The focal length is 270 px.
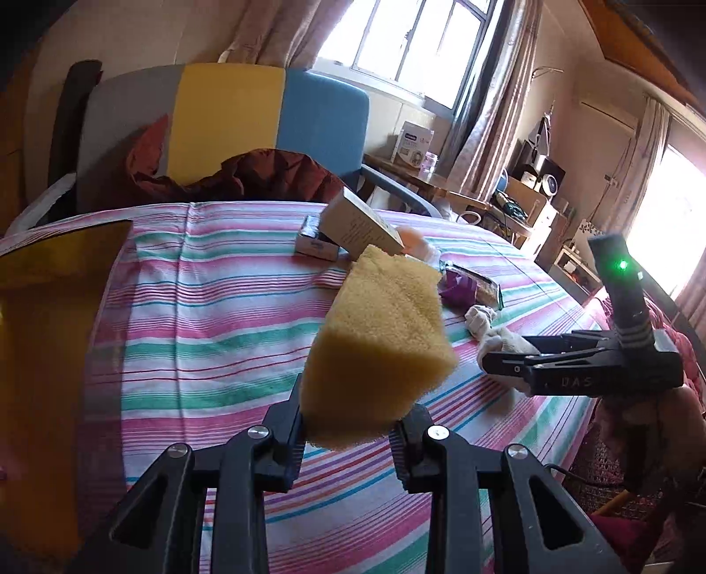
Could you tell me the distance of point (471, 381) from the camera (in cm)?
22.7

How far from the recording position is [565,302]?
53.2 cm

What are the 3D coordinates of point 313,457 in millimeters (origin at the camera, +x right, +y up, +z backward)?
(-19, -87, -140)

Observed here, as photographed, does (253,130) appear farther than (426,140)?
No

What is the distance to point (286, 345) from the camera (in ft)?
0.665

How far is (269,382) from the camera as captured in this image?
0.173 meters

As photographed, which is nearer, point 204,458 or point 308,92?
point 204,458

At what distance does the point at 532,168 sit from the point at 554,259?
966 millimetres

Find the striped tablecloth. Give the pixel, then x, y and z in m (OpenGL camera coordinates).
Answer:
(212,309), at (-0.115, -0.002, -0.213)

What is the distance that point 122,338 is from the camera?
148 millimetres

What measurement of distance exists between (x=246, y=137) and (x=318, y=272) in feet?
2.506

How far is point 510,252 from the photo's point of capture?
2.201ft

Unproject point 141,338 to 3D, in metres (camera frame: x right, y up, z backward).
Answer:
(-0.157, -0.024, -0.164)

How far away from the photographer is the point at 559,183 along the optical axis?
6.185ft

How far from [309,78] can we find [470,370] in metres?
1.063

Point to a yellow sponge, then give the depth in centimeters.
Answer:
(380, 349), 6.6 centimeters

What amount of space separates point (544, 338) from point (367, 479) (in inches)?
8.51

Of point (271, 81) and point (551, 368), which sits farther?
point (271, 81)

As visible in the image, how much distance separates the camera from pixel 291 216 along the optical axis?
0.404m
